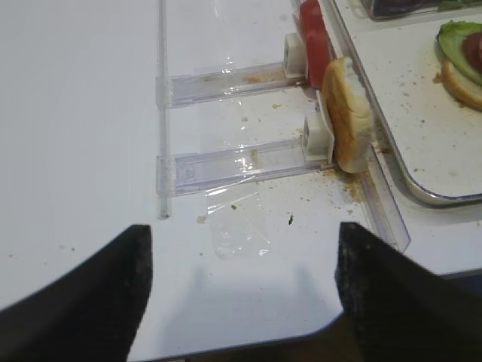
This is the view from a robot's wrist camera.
Horizontal alignment with the red round slice at (313,30) requires moving which way, left or right? Use a full sentence.
Answer: To reach the red round slice at (313,30), the hand has to go right.
How far should you strafe to line up with the lettuce at (453,34)? Give it in cm. Use a full sentence.
Answer: Centering the tool tip on the lettuce at (453,34) calls for a sideways translation of 20.6 centimetres right.
Ignoring left-right and up-down, how far ahead of the fingers along the approach axis is the lettuce at (453,34)? Give it in cm. Use a full sentence.
Answer: Along where the gripper points, the separation between its tips and the lettuce at (453,34) is 27.5 centimetres.
